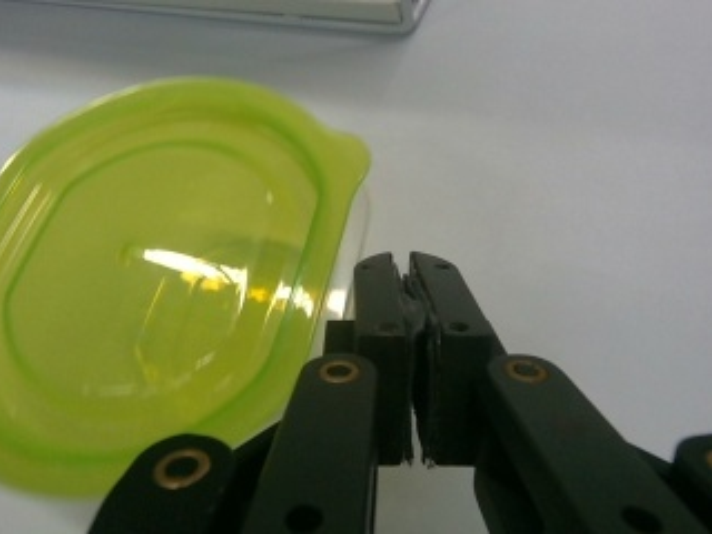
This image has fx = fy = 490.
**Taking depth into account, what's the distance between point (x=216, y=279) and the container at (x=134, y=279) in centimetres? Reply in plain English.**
I'd say 3.4 cm.

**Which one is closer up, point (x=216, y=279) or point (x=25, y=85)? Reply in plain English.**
That would be point (x=216, y=279).

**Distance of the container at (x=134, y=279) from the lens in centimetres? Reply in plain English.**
Maybe 18.0 cm.

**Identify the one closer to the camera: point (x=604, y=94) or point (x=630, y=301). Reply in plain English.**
Closer: point (x=630, y=301)

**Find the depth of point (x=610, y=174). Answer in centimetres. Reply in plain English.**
16.3 cm from the camera.

